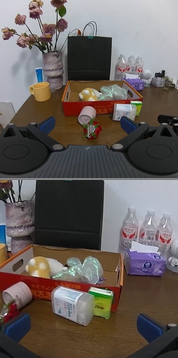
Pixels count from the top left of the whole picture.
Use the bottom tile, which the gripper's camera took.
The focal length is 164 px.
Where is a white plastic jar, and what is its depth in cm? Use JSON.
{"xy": [72, 305], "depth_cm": 31.6}
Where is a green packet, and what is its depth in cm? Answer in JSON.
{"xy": [101, 302], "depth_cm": 33.8}
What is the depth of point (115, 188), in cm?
58.9
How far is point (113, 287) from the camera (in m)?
0.345
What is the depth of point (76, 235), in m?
0.583
